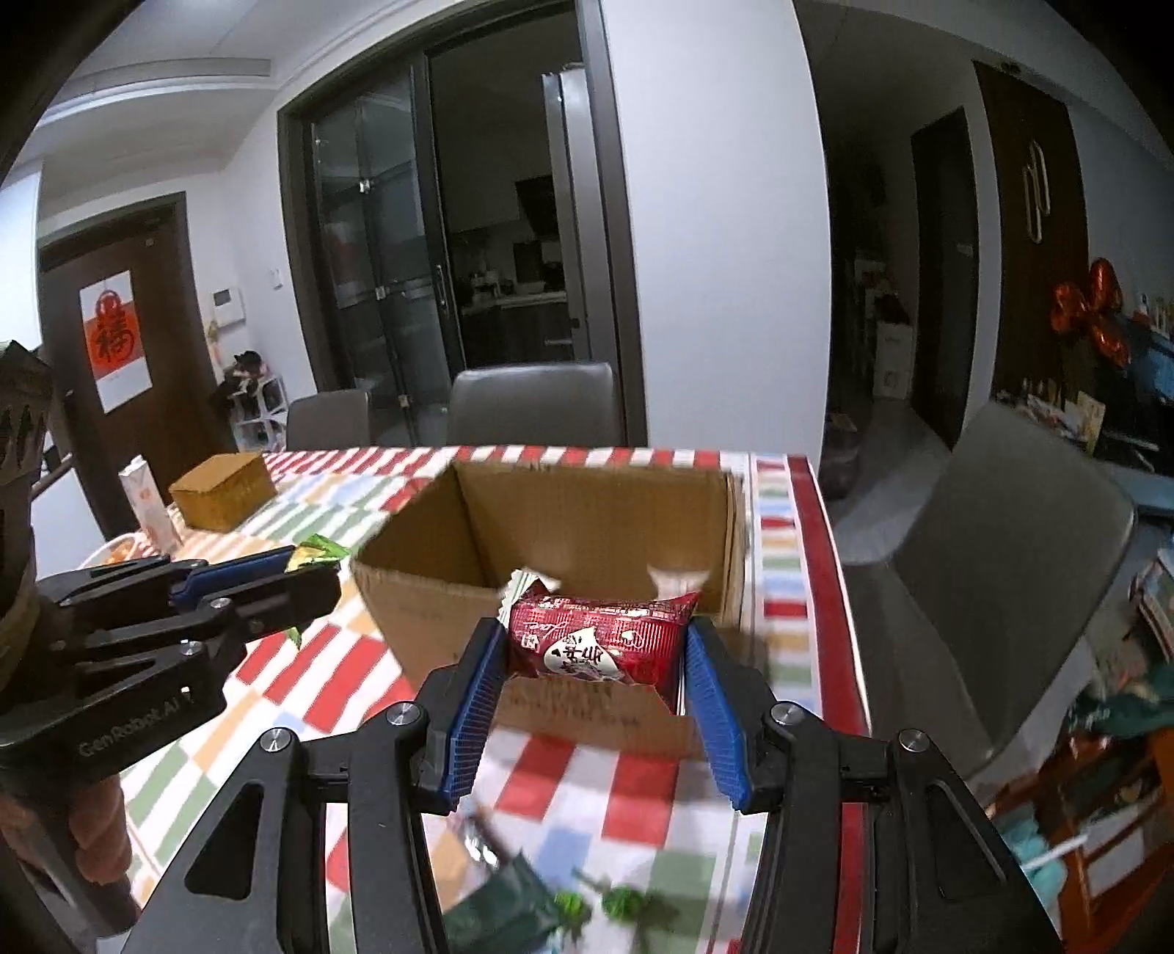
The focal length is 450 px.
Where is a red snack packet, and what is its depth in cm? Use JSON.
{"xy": [599, 639], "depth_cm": 11.1}
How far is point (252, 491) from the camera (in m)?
0.687
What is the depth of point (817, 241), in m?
1.031
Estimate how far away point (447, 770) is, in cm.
6.5
